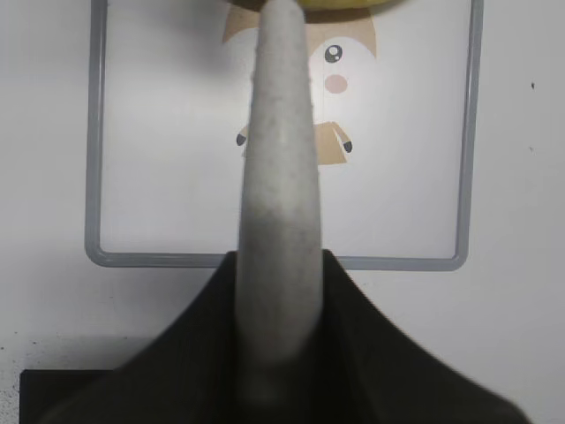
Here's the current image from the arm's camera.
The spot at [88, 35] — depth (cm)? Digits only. 23.7
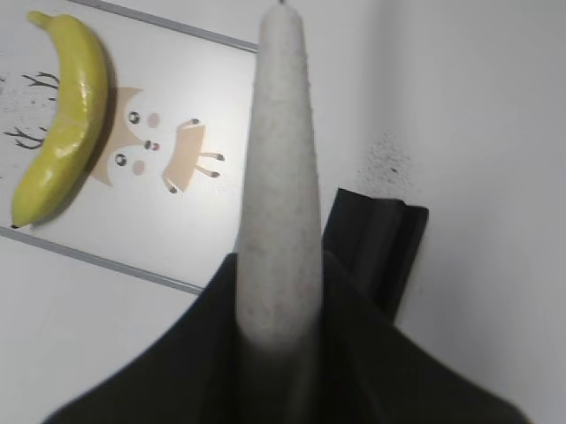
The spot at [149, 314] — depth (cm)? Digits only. 38.5
